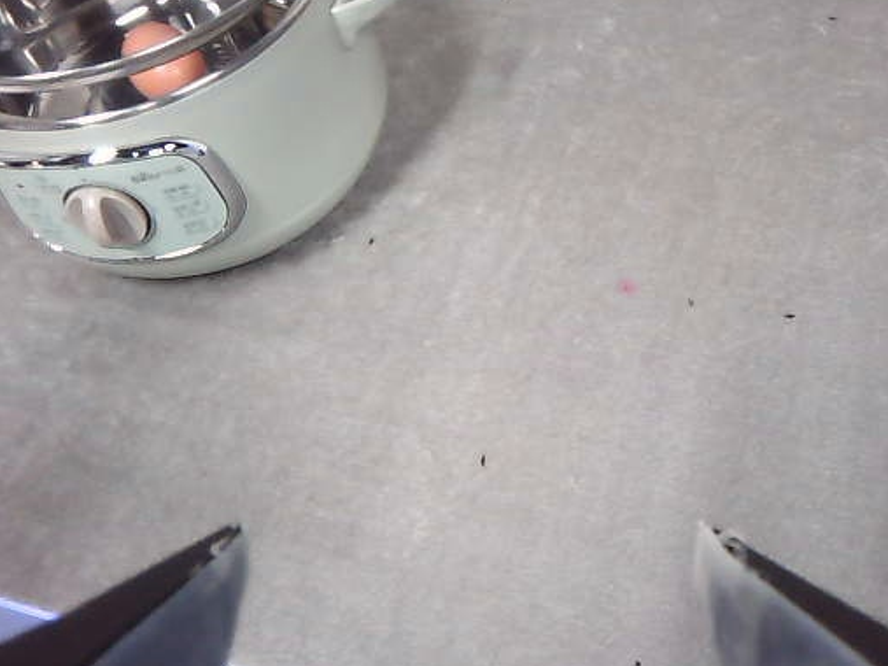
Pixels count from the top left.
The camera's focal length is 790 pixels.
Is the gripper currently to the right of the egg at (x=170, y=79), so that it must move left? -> yes
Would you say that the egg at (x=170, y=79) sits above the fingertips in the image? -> yes
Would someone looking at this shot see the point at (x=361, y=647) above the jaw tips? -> no
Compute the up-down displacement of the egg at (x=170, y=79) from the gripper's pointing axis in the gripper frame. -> up 75 millimeters
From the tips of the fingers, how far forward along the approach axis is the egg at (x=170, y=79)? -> ~274 millimeters
